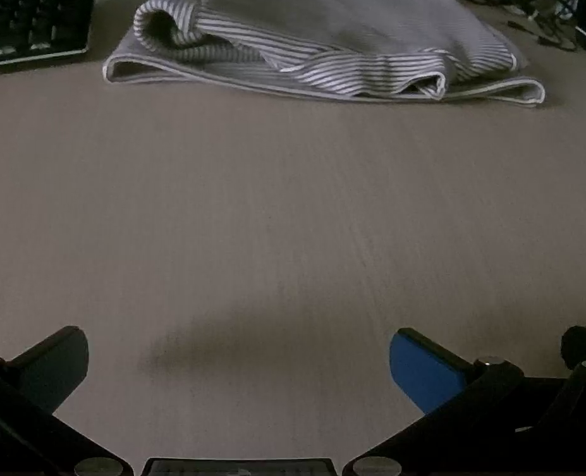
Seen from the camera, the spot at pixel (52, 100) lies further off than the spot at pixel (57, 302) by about 9.8cm.
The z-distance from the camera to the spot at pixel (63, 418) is 13.7cm.
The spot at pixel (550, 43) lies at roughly 46.6cm from the camera.
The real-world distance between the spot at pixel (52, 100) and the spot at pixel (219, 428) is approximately 23.2cm.
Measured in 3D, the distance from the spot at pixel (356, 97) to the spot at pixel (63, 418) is 24.7cm.
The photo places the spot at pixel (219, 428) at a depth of 14.5cm.
